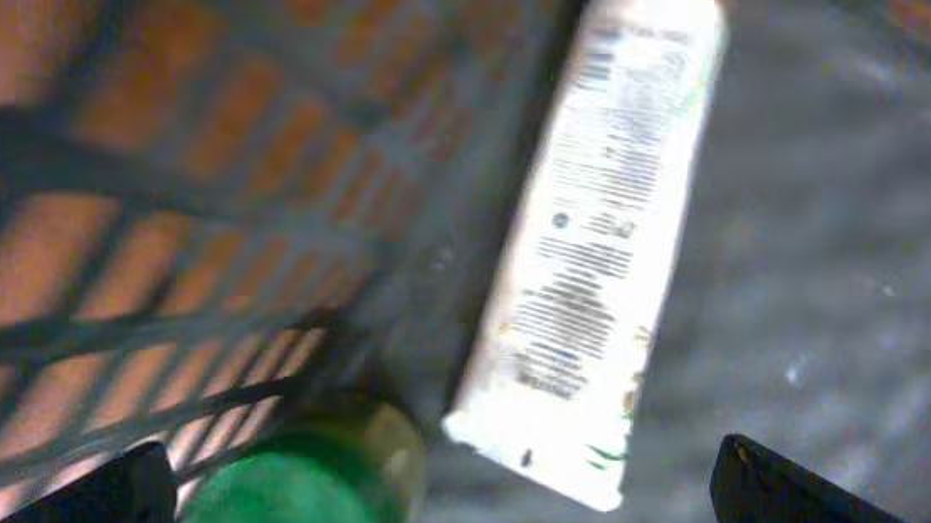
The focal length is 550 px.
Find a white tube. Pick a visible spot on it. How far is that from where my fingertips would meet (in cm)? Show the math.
Where the fingertips would meet: at (442, 470), depth ≈ 9.5 cm
White tube: at (589, 243), depth ≈ 20.2 cm
Forward = object depth - fingertip depth = 20.2 - 9.5 = 10.7 cm
Right of the fingertips ≈ 5.3 cm
Down from the fingertips ≈ -4.6 cm
Straight-line distance = sqrt(forward^2 + right^2 + down^2) = sqrt(10.7^2 + 5.3^2 + (-4.6)^2) = 12.8 cm
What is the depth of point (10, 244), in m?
0.084
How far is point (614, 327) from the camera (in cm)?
19.8
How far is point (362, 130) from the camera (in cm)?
15.6
